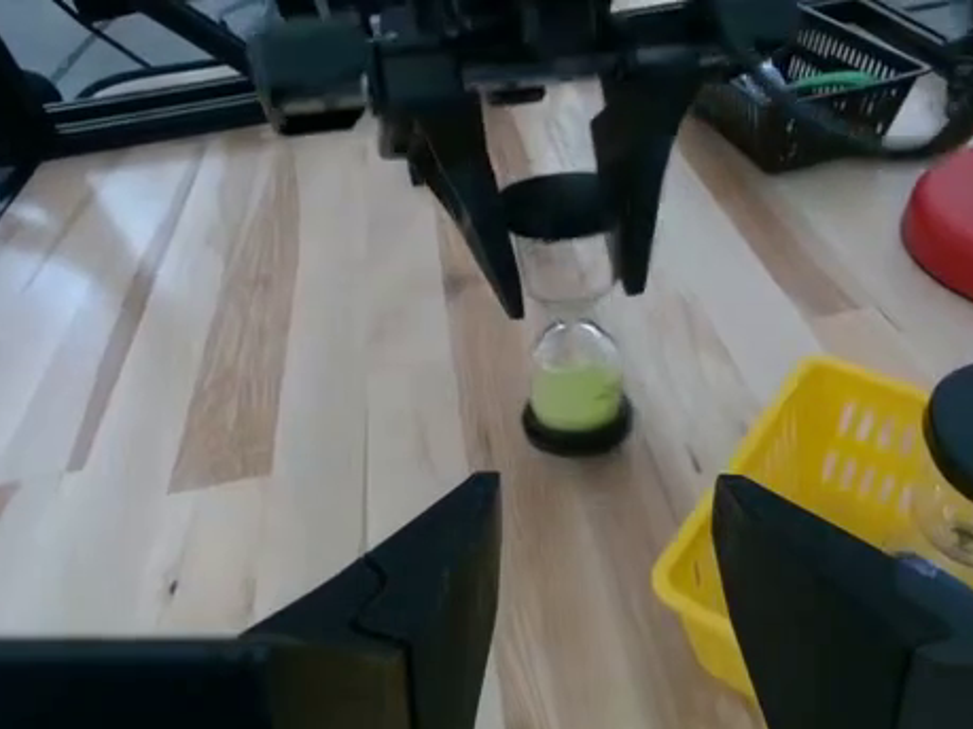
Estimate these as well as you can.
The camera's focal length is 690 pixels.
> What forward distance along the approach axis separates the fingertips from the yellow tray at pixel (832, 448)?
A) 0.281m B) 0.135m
B
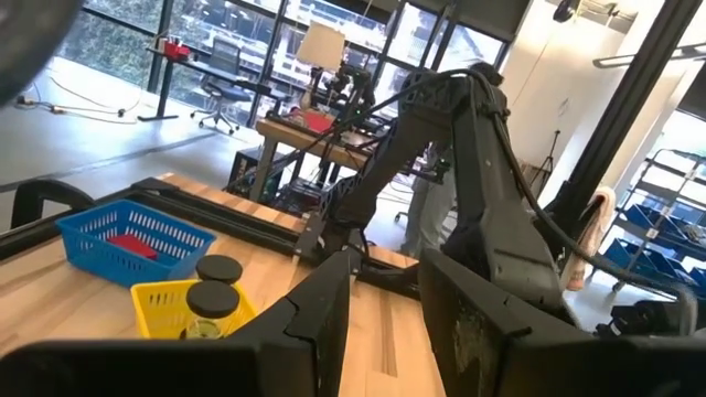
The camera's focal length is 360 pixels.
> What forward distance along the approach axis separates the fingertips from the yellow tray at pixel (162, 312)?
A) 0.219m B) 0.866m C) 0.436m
A
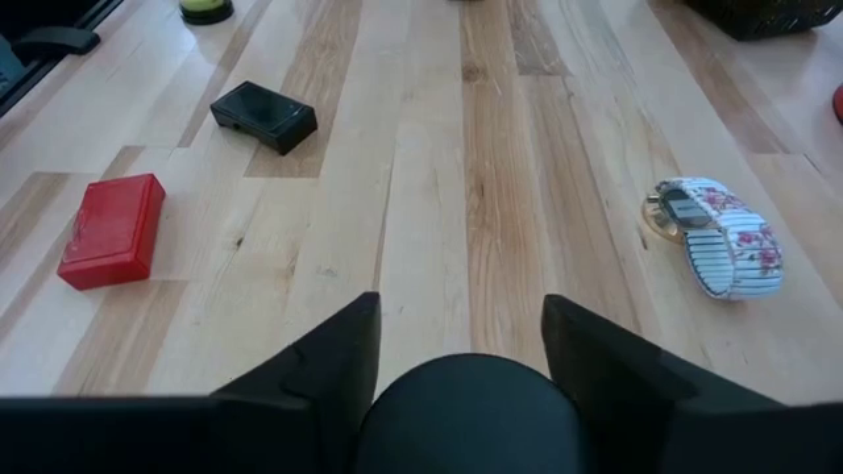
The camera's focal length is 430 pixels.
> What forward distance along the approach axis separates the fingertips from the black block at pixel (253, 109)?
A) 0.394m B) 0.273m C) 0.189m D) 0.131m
C
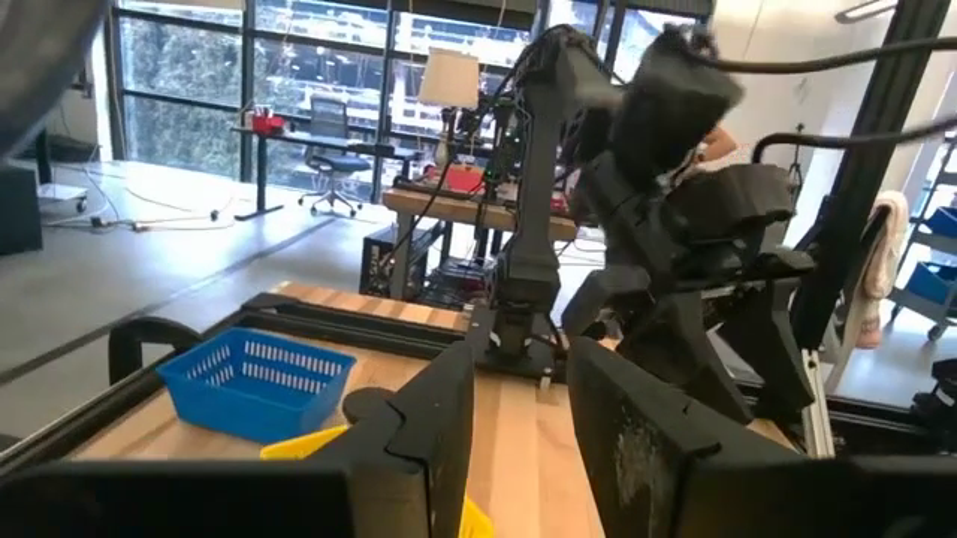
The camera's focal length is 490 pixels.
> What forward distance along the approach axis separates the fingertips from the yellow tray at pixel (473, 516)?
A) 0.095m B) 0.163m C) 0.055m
B
